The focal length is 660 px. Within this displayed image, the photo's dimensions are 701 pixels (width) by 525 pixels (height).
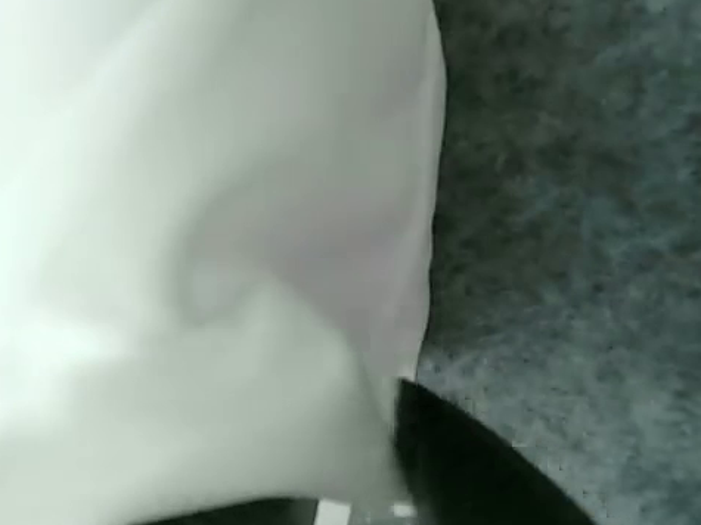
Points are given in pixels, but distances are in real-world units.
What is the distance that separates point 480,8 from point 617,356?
7.0 cm

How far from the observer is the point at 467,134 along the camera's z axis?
0.405 feet

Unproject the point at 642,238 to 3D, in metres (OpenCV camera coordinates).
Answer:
(0.054, -0.005, 0.120)

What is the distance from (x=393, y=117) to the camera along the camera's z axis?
0.14 metres

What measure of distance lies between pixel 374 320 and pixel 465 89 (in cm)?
5.4

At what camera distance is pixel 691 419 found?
0.414 ft

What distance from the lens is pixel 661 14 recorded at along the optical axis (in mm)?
111

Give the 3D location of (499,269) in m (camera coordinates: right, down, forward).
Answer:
(0.029, 0.001, 0.128)

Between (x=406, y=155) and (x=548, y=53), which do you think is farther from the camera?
(x=406, y=155)

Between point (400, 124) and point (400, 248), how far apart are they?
26 mm

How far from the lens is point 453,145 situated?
5.00 inches

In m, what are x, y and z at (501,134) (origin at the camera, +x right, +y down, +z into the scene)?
(0.028, -0.023, 0.122)

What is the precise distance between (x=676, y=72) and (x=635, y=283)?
1.49 inches

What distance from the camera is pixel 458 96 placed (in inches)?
4.86

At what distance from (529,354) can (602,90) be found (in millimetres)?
51

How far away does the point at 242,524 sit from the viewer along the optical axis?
11.2 centimetres

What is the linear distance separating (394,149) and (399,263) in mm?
24

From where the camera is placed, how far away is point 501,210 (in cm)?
12.5

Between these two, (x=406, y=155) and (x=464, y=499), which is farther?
(x=406, y=155)

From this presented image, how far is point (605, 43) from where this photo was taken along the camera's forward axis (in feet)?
0.38

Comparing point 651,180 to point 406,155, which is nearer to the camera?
point 651,180
